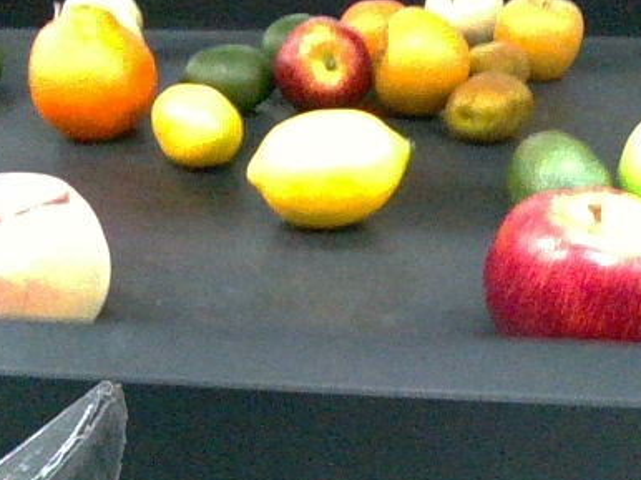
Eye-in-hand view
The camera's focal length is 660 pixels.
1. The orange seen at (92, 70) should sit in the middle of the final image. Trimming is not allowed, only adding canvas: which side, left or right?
left
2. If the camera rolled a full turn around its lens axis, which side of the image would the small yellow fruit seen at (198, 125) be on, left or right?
left
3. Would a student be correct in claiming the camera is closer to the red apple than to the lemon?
yes
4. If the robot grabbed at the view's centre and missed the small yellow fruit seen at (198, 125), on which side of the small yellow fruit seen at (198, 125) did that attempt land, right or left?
right
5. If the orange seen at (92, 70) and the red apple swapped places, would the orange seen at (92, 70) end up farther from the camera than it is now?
no
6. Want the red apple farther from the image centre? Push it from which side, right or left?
left
